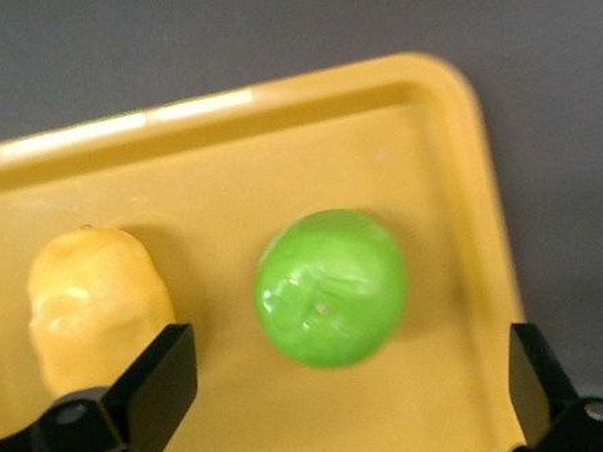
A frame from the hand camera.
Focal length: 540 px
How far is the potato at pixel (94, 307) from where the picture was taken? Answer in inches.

9.3in

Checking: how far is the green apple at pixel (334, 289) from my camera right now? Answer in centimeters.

23.1cm

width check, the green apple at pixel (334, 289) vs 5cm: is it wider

Yes

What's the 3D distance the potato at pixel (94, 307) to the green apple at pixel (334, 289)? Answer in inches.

4.3in

